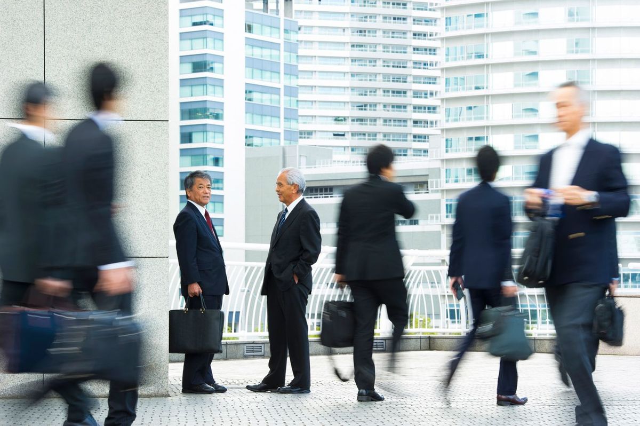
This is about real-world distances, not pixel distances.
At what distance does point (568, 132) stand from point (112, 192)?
2.49 metres

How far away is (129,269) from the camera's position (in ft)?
14.5

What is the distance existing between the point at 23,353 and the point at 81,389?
1.97 ft

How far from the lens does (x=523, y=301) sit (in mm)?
12844

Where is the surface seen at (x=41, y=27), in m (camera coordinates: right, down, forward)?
(-2.12, -1.41, 7.09)

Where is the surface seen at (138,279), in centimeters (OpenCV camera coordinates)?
(-137, 51, 704)

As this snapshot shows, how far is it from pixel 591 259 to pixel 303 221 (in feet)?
10.3

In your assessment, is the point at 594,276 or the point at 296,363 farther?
the point at 296,363

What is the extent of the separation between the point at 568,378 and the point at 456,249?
1243mm

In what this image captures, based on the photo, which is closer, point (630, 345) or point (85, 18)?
point (85, 18)

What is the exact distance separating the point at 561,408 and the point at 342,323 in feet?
5.59

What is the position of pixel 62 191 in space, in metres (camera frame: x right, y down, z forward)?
(-1.21, -0.10, 4.38)

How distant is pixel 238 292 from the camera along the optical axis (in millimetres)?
11102

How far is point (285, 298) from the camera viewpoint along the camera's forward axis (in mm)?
7664

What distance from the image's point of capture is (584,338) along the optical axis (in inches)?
189

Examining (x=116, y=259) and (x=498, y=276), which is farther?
(x=498, y=276)

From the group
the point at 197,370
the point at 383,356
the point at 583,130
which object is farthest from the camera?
the point at 383,356

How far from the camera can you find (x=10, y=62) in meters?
7.01

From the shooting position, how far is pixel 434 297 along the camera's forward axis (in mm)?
12930

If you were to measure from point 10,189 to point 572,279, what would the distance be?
2863 mm

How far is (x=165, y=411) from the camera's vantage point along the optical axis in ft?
21.0

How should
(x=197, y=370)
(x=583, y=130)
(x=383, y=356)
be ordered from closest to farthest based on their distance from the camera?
(x=583, y=130), (x=197, y=370), (x=383, y=356)

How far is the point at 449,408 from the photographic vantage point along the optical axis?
262 inches
